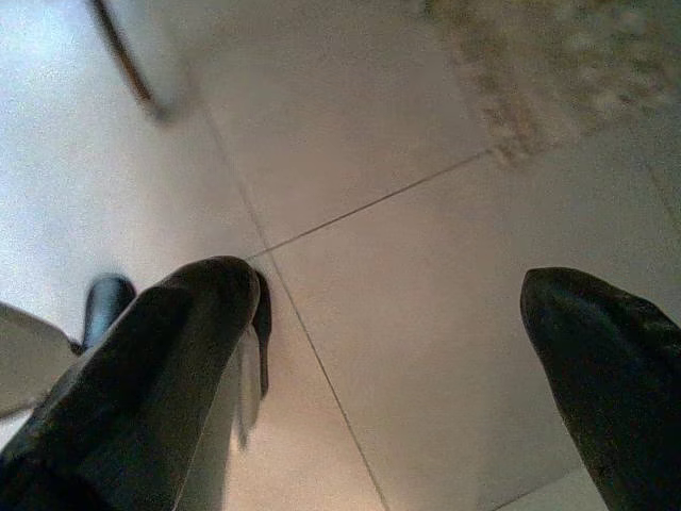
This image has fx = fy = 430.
Query: Tell me if the spot at pixel (16, 135) is beyond 30 centimetres from the camera.
A. No
B. Yes
Result: B. Yes
Query: Let me know the depth of the spot at pixel (256, 265).
A. 62.8 centimetres
B. 39.4 centimetres
Result: A. 62.8 centimetres
Query: Calculate the distance from the spot at pixel (432, 375) to the spot at pixel (133, 157).
A. 106.2 centimetres
B. 54.6 centimetres
C. 206.7 centimetres
Result: B. 54.6 centimetres
Query: How far back from the lens is the spot at pixel (27, 269)?
A. 166.7 centimetres
B. 61.9 centimetres
C. 101.6 centimetres
Result: B. 61.9 centimetres
